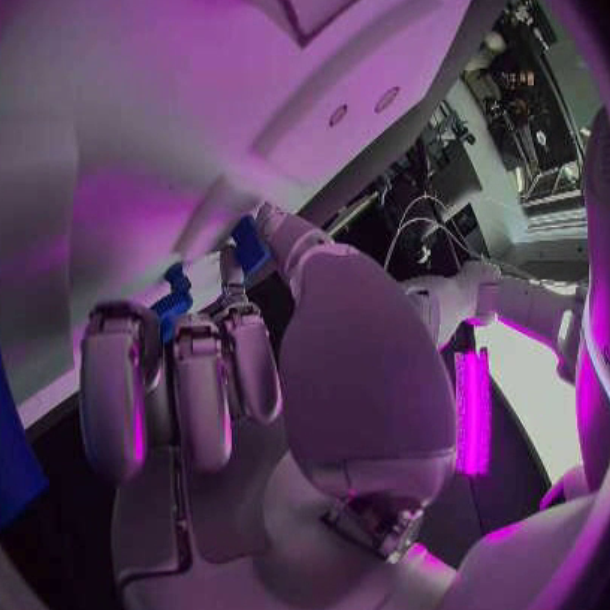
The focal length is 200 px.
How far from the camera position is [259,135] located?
7.6 cm

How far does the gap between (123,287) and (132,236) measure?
0.04 m

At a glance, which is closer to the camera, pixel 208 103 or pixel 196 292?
pixel 208 103

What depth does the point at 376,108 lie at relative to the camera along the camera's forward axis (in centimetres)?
11.2

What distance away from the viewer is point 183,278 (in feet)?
0.39

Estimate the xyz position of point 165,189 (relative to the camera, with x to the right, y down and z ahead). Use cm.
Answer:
(-5.4, -3.6, 6.1)

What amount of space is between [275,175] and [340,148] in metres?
0.06

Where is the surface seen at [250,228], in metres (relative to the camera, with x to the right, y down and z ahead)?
(-0.034, -0.039, 0.119)

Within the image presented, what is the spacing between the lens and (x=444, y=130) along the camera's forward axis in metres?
0.92

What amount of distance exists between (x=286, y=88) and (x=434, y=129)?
145.5 cm

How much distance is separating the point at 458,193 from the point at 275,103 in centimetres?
147.8

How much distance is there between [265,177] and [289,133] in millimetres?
34

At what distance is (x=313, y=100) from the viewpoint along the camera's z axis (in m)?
0.07

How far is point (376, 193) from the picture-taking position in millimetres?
1311

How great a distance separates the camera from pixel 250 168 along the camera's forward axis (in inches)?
3.62

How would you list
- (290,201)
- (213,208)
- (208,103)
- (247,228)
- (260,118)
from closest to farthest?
(208,103), (260,118), (213,208), (247,228), (290,201)

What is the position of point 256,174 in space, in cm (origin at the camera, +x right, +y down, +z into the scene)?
(-2.6, -5.8, 10.0)

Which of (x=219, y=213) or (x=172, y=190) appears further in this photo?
(x=219, y=213)

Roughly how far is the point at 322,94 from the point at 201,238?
8.7cm

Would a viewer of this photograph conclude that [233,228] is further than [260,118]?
Yes

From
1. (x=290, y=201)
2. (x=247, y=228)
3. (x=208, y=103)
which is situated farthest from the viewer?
(x=290, y=201)

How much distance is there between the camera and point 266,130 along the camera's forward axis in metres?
0.08

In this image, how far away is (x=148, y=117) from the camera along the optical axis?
3.5 cm
